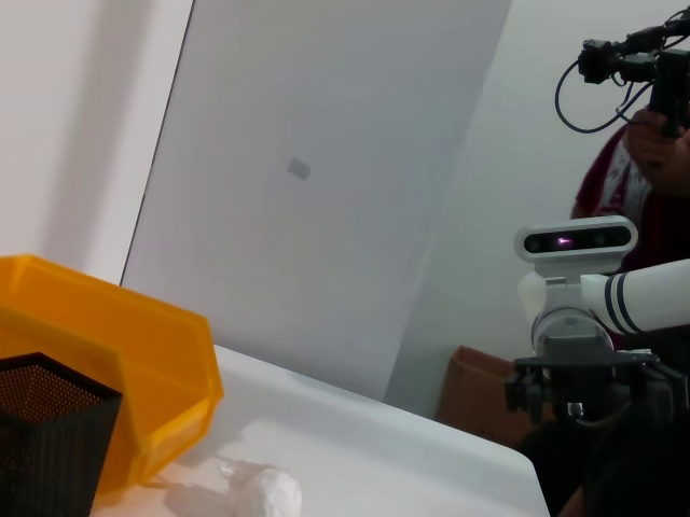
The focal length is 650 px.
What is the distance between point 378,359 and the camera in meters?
0.910

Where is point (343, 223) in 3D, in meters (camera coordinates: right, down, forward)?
(0.008, -0.052, 0.895)

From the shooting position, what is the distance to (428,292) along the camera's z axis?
297.1cm

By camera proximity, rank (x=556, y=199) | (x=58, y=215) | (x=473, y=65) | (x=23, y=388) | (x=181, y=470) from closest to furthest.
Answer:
(x=23, y=388), (x=181, y=470), (x=58, y=215), (x=473, y=65), (x=556, y=199)

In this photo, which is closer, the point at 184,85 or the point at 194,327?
the point at 194,327

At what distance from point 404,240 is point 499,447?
11.51 inches

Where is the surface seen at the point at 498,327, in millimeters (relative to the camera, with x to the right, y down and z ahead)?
(720, 298, 2945)

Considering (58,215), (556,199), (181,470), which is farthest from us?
(556,199)

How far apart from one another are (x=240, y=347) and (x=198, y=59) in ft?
1.324

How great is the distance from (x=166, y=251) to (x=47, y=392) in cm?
53.3

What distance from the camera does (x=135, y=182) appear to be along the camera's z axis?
89.6 cm

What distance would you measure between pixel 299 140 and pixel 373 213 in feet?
0.466

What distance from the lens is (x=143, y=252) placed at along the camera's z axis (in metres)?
0.947

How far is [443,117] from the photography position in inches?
33.80

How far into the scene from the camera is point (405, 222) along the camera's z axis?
882 mm

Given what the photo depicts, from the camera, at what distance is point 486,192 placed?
113.23 inches

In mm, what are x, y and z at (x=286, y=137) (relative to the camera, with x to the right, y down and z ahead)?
(-70, -169, 894)

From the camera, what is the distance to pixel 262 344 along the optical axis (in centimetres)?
93.4

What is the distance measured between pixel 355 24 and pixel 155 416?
0.568 meters

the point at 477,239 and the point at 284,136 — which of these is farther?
the point at 477,239

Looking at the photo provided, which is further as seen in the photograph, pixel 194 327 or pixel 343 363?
pixel 343 363

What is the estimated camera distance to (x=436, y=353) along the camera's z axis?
2994mm

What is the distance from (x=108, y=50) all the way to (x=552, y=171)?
94.69 inches
